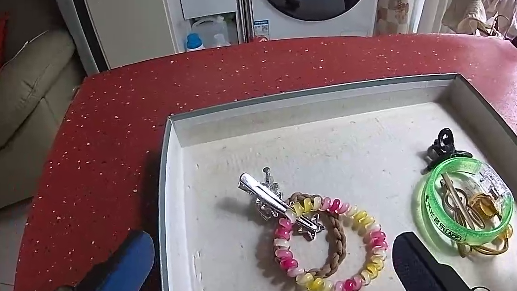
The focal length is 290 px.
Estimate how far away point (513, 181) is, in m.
0.191
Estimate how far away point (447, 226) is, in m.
0.161
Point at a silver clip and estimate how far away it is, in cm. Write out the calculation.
Pixel: (272, 205)
Endpoints: (242, 173), (314, 237)
Size in the image = √((314 - 242)² + (237 - 173)²) = 96 px
Actual size ≈ 6.2 cm
Depth = focal length · actual size / size in the image = 290 · 6.2 / 96 = 18.7 cm
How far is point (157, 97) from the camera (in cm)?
30.0
